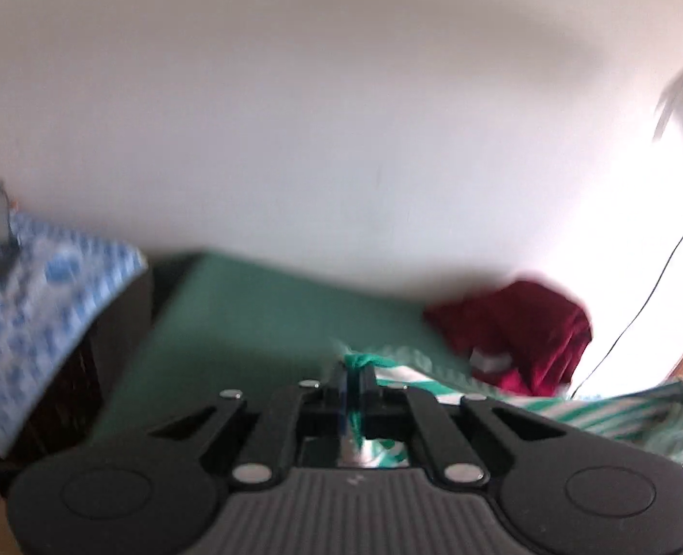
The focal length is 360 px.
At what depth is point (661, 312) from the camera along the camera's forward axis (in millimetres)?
708

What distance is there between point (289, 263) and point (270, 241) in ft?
0.175

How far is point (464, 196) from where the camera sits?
575mm

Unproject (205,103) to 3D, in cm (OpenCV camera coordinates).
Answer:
(-21.6, -27.4, 48.8)

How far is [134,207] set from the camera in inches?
22.41

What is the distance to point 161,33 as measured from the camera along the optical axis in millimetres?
419

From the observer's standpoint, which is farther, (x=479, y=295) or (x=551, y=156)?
(x=479, y=295)

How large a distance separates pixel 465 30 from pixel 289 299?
1.728 feet

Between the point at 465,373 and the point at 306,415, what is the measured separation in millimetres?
537

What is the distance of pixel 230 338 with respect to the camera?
473mm

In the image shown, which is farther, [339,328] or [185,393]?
[339,328]

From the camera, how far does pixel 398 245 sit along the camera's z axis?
0.620m

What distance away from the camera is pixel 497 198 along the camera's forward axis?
0.576 metres

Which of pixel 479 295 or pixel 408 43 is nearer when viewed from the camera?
pixel 408 43

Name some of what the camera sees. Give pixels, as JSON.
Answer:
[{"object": "blue patterned cloth", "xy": [43, 307]}, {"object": "striped garment", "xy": [639, 409]}]

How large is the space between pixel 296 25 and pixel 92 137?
1.329 feet

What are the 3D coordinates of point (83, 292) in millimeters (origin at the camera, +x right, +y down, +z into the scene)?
(-395, 20, 445)

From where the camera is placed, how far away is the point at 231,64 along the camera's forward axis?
46.0cm
